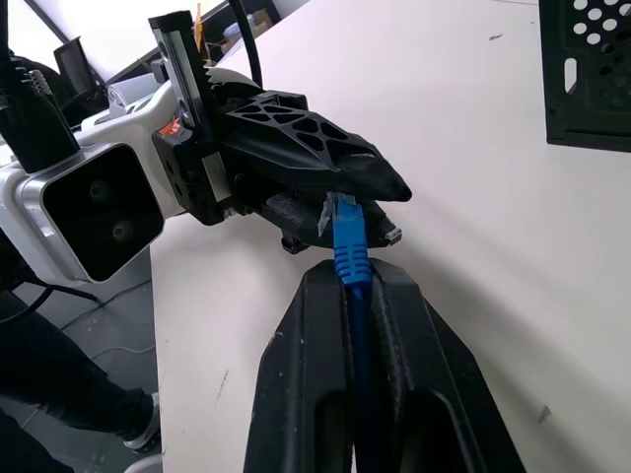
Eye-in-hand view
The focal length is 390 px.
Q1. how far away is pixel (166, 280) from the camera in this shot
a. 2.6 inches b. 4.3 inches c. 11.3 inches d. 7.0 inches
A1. c.

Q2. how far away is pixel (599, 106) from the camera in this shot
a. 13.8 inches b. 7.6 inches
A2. b.

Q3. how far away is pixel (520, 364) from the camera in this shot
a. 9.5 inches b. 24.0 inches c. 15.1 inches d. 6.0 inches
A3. d.

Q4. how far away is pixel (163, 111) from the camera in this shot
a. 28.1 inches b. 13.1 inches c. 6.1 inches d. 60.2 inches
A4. c.

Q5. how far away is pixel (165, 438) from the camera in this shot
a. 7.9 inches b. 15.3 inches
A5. a.

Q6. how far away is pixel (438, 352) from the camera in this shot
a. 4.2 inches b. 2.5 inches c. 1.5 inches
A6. b.

